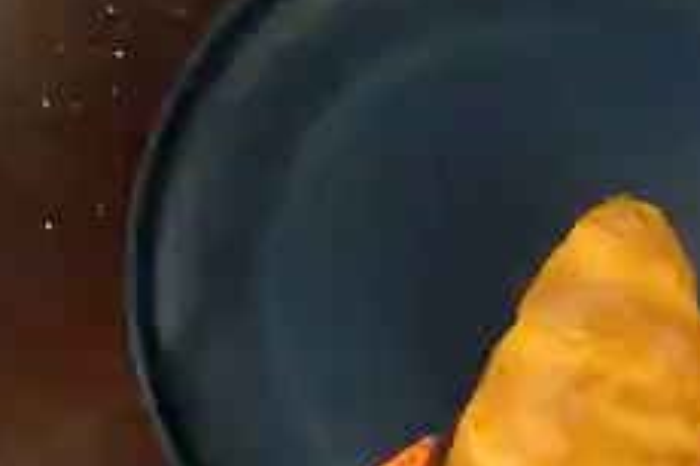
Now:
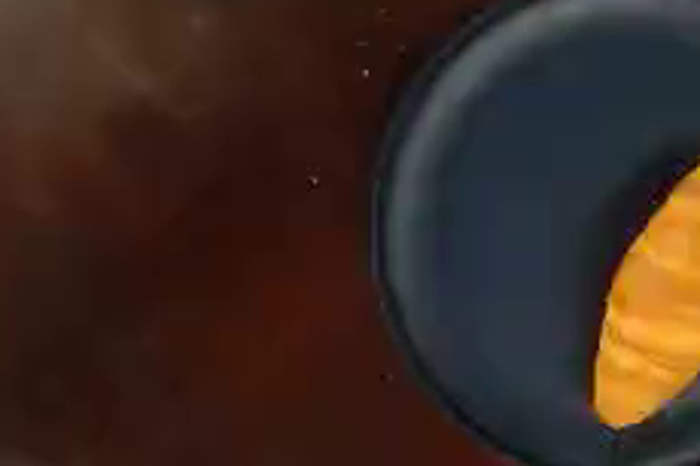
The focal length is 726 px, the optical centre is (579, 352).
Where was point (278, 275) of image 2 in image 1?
[3, 369]
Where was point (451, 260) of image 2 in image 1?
[269, 343]
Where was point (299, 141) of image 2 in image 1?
[22, 161]
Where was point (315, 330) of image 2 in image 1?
[66, 451]
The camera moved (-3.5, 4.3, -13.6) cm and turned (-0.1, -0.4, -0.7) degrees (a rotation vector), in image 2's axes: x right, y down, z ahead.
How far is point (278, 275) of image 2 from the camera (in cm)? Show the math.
In image 1: (3, 369)
Lens distortion: too large to triangulate
Depth ≈ 37.8 cm
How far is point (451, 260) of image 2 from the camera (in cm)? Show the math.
In image 1: (269, 343)
Lens distortion: small
Corrected for the turn = (269, 343) rotated by (0.1, 0.4, 0.7) degrees = (275, 338)
Parallax in x = 275 - 451 = -176 px
Pixels from centre = 275 - 579 = -304 px
Depth = (focal length × move right - pixels from centre × move ahead) / parallax = (726 × (-3.5) - (-304) × (-13.6)) / (-176) = (-2541 - 4134.4) / (-176) = -6675.4 / (-176) = 37.9 cm
